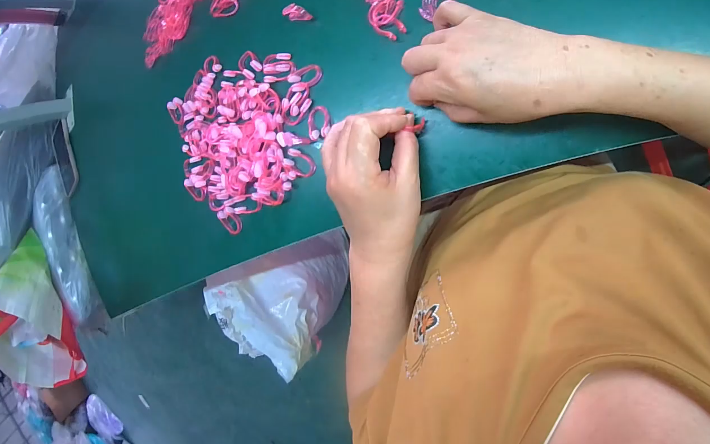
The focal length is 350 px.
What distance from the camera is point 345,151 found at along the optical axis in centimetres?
27.3

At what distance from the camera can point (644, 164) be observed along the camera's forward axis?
78.1 cm

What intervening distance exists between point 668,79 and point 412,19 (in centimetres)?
23.6

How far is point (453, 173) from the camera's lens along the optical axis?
0.318 meters

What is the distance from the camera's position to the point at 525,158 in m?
0.287

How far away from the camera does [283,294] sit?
86.7 cm

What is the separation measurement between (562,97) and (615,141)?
0.120 meters

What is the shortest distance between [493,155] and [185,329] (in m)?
1.963

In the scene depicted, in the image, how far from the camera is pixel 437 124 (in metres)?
0.314

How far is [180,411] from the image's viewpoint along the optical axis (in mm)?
2196

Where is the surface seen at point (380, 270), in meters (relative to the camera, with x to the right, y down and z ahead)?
(0.023, 0.043, 0.305)

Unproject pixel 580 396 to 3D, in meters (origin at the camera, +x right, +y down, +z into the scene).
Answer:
(0.112, 0.089, 0.132)

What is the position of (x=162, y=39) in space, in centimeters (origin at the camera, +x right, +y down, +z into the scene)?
(-28.9, -26.0, 38.8)

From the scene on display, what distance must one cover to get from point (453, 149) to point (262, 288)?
694mm

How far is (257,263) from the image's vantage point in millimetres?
894

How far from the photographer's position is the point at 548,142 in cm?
28.0
